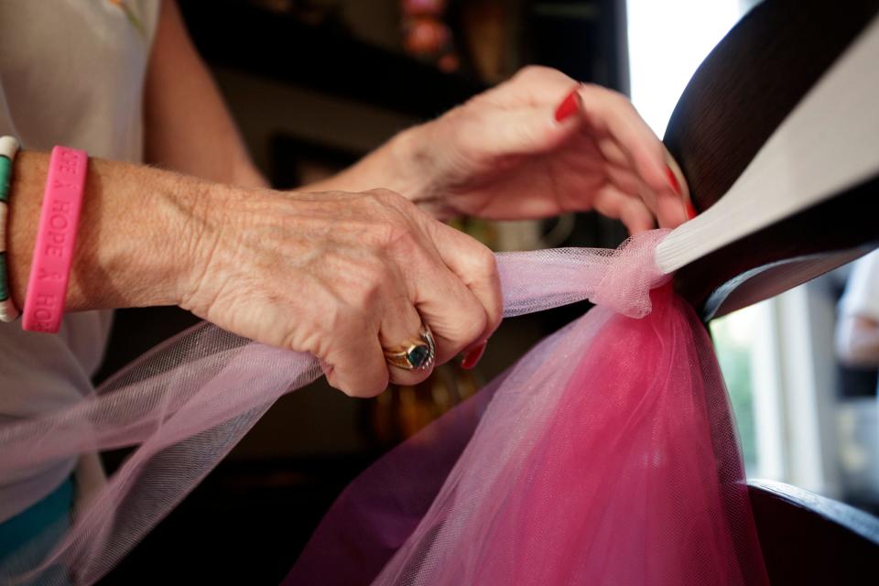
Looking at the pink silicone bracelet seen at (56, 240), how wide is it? approximately 1.3 cm
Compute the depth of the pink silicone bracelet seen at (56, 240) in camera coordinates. approximately 34.9 cm
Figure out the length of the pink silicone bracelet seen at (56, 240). approximately 6.4 cm
